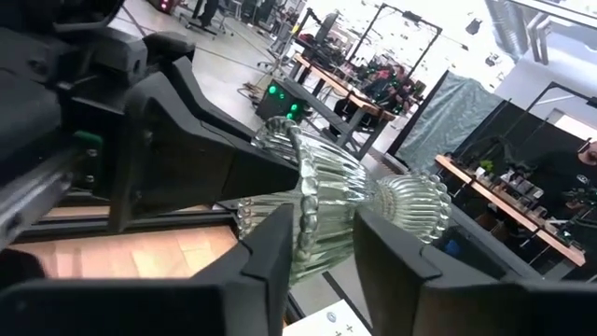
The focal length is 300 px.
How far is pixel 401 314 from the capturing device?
0.223 feet

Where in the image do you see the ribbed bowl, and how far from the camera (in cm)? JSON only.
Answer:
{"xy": [321, 202], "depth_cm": 12.0}

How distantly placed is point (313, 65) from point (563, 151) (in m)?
2.615

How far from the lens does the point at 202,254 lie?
0.437m

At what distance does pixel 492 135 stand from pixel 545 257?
4.252 ft

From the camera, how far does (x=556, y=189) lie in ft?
8.984

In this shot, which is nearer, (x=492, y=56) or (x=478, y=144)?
(x=478, y=144)

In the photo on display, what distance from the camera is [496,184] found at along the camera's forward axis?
2.770 meters

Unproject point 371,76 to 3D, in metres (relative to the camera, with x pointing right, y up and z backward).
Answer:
(0.874, 1.078, -3.556)

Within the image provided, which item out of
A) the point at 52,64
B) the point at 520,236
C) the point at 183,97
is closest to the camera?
the point at 52,64

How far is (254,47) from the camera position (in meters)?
5.035

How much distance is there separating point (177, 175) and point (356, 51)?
4066mm

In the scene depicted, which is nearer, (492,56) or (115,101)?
(115,101)

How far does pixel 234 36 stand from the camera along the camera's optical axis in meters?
5.181

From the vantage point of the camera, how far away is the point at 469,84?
3381 mm

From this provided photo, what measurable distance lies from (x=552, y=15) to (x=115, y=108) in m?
4.641

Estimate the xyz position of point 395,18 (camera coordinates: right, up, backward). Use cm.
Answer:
(123.6, 189.3, -380.9)

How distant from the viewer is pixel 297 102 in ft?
11.108
